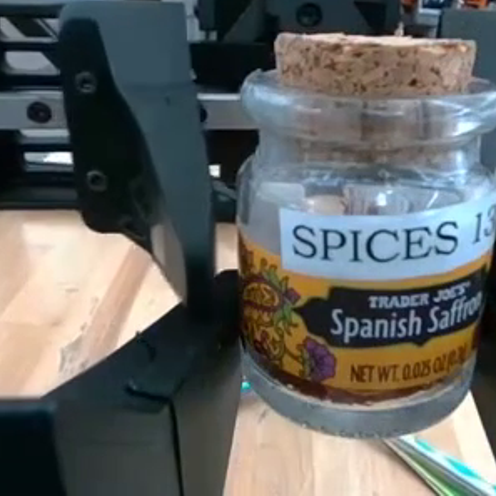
the spice jar seen at 369,192 depth from viewpoint	7 cm
the spice jar seen at 369,192 major axis length	6 cm
the spice jar seen at 369,192 width estimate	4 cm
